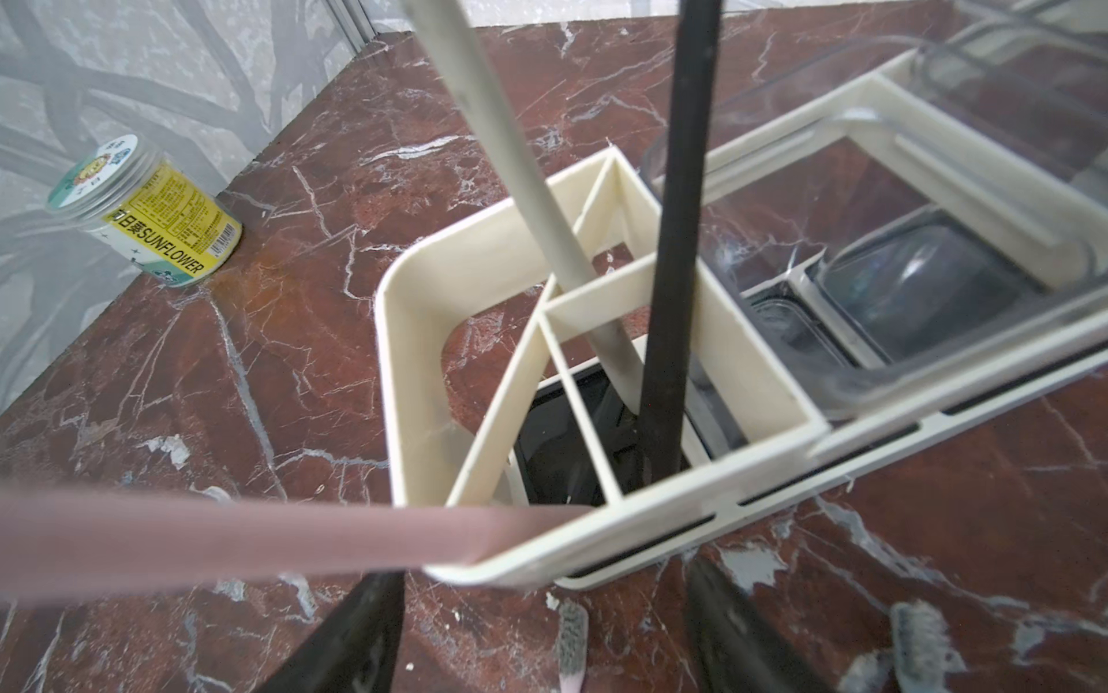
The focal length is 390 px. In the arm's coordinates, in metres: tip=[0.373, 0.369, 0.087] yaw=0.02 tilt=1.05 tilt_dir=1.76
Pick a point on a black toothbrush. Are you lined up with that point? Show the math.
Black toothbrush: pixel (671, 323)
Spot straight below the gripper: (543, 571)
Gap right in the image ≈ 0.038 m
Gap up in the image ≈ 0.041 m
Image right, in the arm's axes = (cos(yaw), sin(yaw)) = (cos(0.02), sin(0.02)) = (1.000, 0.020)
Image up, in the arm's axes = (-sin(yaw), cos(yaw)) = (-0.020, 1.000)
Move = gap right × image right + gap up × image up = 0.038 × (1.000, 0.020) + 0.041 × (-0.020, 1.000) = (0.037, 0.042) m
New position = tip + move = (0.373, 0.369) + (0.037, 0.042) = (0.410, 0.411) m
Distance to move = √(0.037² + 0.042²) = 0.056 m
Lined up (within 0.02 m)? 0.056 ≥ 0.02, so no
